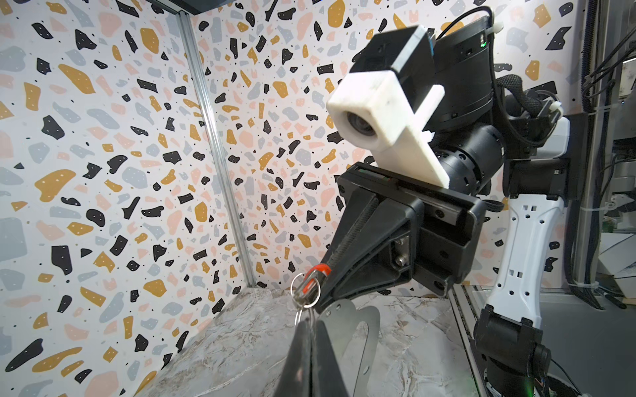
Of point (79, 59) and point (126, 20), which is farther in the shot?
point (126, 20)

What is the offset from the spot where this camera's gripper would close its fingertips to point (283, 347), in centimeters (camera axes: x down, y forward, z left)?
(28.5, 48.2, 7.8)

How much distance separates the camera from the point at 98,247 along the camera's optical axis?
1.680ft

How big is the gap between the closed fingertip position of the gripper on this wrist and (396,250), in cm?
9.2

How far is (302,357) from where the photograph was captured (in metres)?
0.071

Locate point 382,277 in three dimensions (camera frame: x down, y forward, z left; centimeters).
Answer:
(4.7, 16.3, -5.1)

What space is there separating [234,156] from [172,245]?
0.361 m

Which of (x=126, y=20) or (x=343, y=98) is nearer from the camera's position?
(x=343, y=98)

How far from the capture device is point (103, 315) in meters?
0.508

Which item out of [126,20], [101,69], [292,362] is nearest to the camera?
[292,362]

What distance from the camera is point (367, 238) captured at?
13.9cm

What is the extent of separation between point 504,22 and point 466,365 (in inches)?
28.53

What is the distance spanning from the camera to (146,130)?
63.3 cm

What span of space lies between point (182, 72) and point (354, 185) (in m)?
0.857

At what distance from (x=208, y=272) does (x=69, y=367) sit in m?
0.366

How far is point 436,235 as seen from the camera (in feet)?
0.468

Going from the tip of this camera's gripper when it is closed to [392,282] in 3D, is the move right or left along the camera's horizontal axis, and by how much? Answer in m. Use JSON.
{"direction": "right", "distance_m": 0.059}

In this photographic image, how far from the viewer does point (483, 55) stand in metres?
0.153

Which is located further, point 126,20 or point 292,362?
point 126,20

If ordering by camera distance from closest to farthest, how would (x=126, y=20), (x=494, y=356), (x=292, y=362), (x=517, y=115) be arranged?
(x=292, y=362), (x=517, y=115), (x=494, y=356), (x=126, y=20)

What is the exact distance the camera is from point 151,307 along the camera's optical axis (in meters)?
0.603

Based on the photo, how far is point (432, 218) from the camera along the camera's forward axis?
0.489ft

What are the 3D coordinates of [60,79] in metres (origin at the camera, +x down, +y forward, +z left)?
(-0.265, 0.480, 0.548)

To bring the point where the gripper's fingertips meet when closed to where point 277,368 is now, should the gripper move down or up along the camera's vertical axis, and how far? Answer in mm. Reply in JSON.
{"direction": "down", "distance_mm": 299}

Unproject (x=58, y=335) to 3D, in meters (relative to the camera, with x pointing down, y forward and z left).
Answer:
(0.236, 0.441, 0.511)

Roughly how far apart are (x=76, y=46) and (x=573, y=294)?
1.335 meters

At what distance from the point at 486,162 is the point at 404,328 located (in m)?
0.508
